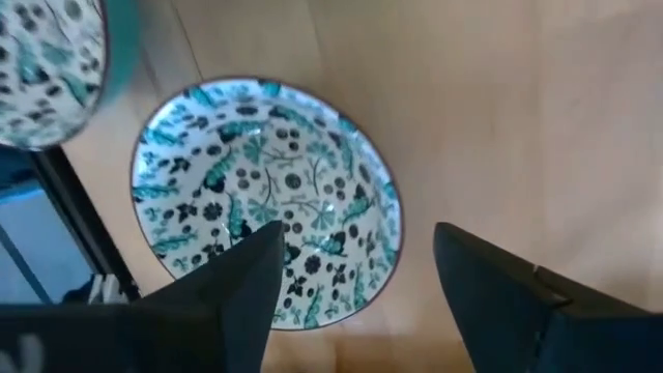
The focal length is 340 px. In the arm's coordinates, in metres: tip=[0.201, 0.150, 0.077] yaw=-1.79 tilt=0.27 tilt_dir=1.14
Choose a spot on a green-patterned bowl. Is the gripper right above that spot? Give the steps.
Green-patterned bowl: at (252, 156)
Going straight down, the gripper lands at: (384, 183)
Error right in the image ≈ -0.068 m
Error up in the image ≈ 0.010 m
Image right, in the arm's axes = (cos(yaw), sin(yaw)) = (cos(-1.79), sin(-1.79)) = (-0.217, -0.976)
Image up, in the arm's axes = (-sin(yaw), cos(yaw)) = (0.976, -0.217)
Move = error right × image right + error up × image up = -0.068 × (-0.217, -0.976) + 0.010 × (0.976, -0.217) = (0.025, 0.064) m
Goal = tip + move = (0.201, 0.150) + (0.025, 0.064) = (0.226, 0.214) m
Length of the move = √(0.025² + 0.064²) = 0.069 m
Lined up (within 0.02 m)? 0.069 ≥ 0.02, so no
